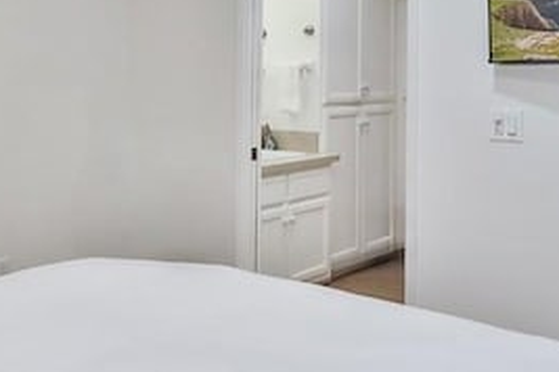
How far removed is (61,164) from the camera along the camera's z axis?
340 cm

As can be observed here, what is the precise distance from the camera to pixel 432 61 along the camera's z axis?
2.66 metres

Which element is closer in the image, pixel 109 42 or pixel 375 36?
pixel 109 42

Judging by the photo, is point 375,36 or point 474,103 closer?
point 474,103

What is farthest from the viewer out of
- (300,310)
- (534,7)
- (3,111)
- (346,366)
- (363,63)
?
(363,63)

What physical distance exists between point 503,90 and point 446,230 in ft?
1.85

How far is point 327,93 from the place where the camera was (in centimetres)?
440

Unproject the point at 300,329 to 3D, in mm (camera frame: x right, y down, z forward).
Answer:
(40, 309, 1601)

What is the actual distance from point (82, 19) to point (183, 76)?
597mm

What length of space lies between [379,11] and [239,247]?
230 cm

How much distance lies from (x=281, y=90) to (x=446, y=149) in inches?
78.4

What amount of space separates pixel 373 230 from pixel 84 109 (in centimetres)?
228

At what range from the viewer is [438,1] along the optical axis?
8.55 ft

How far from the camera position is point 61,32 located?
3.31 metres

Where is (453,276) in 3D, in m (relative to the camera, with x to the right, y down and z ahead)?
(0.63, 0.32, 2.72)

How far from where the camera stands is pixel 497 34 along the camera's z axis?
8.11 ft

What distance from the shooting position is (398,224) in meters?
5.17

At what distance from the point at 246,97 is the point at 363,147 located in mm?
1669

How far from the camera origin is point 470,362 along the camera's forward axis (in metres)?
1.43

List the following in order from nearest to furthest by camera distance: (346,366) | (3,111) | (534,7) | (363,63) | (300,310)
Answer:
(346,366)
(300,310)
(534,7)
(3,111)
(363,63)

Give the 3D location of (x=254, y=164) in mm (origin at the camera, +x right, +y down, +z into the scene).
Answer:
(-128, -114, 3348)

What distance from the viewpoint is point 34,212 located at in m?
3.30

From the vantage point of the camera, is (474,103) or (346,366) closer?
(346,366)
